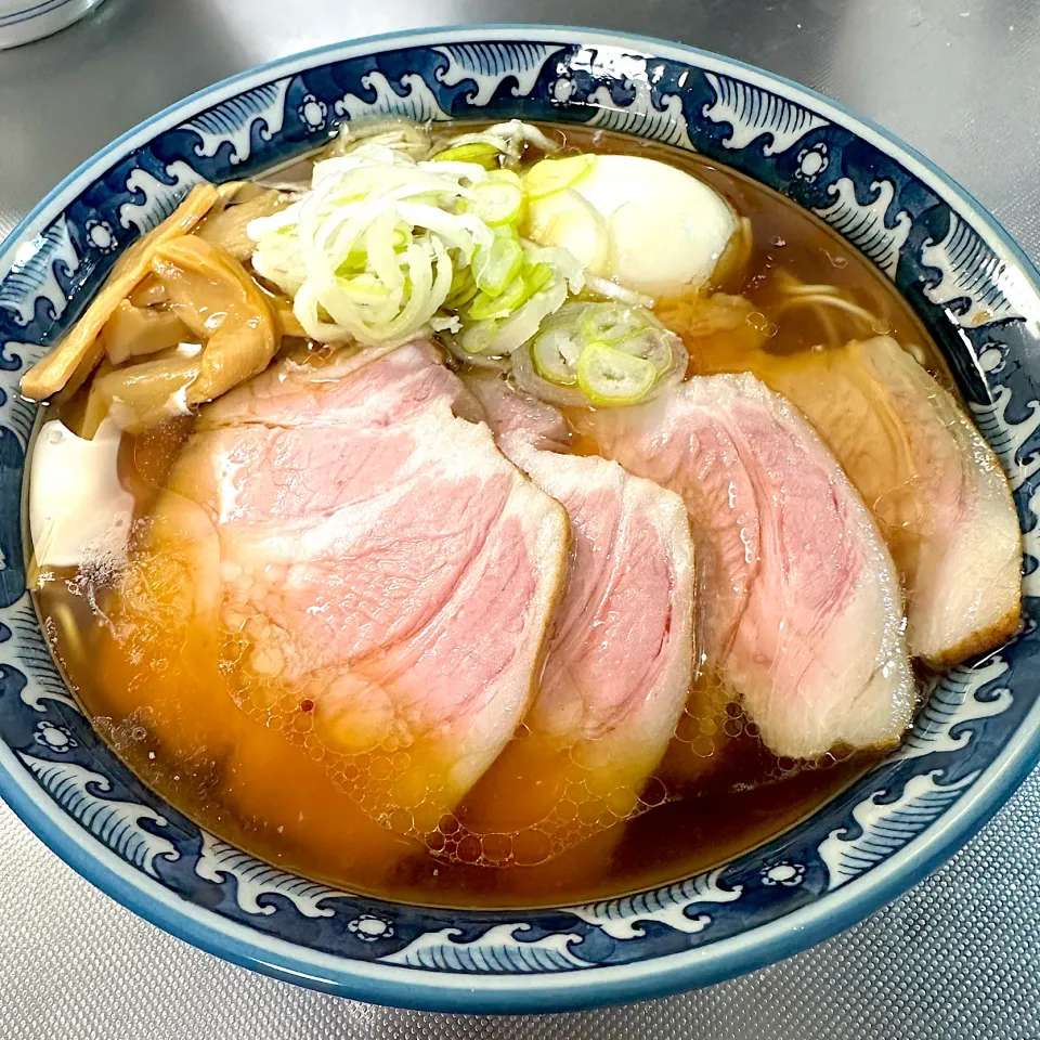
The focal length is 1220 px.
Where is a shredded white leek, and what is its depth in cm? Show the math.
Location: (412, 254)
Opposite edges: (249, 231), (581, 276)
Size in the image = sqrt((581 - 249)^2 + (276 - 231)^2) = 335 px
Physical size: about 6.7 cm
Depth = focal length * physical size / size in the image = 1220 * 6.7 / 335 = 24.4 cm
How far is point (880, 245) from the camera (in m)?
0.261
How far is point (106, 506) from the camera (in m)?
0.241
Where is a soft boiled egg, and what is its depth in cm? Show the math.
Location: (629, 220)
Opposite edges: (525, 185), (725, 248)
Size in the image = sqrt((725 - 525)^2 + (248 - 185)^2) = 210 px
Physical size: about 4.6 cm
Depth = focal length * physical size / size in the image = 1220 * 4.6 / 210 = 26.7 cm
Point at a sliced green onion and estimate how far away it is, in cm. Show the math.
Location: (613, 376)
Opposite edges: (577, 367), (652, 385)
Size in the image = sqrt((652 - 577)^2 + (385 - 367)^2) = 77 px
Physical size: about 1.5 cm
Depth = focal length * physical size / size in the image = 1220 * 1.5 / 77 = 23.8 cm
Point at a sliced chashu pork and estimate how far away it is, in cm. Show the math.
Location: (366, 574)
Opposite edges: (267, 375), (470, 787)
Size in the image = sqrt((470 - 267)^2 + (787 - 375)^2) = 459 px
Physical size: about 8.5 cm
Depth = focal length * physical size / size in the image = 1220 * 8.5 / 459 = 22.6 cm
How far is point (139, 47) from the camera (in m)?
0.361
